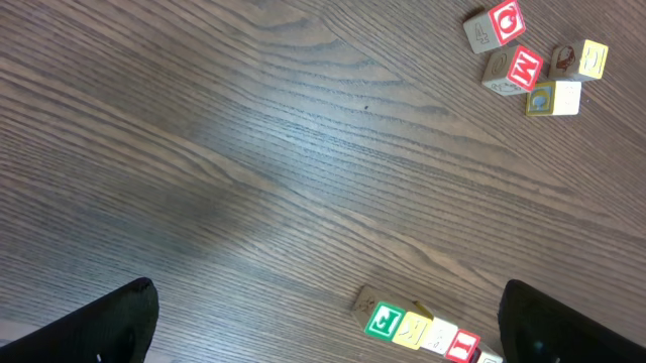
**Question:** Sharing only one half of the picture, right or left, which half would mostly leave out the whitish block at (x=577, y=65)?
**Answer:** left

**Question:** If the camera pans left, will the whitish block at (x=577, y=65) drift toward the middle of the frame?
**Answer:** no

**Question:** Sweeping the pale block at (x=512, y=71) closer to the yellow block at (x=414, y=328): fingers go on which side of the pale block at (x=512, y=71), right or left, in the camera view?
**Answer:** right

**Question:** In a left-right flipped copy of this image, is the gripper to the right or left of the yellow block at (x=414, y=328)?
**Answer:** right

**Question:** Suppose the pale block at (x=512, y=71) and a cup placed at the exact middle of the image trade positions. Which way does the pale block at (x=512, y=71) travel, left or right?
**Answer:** left

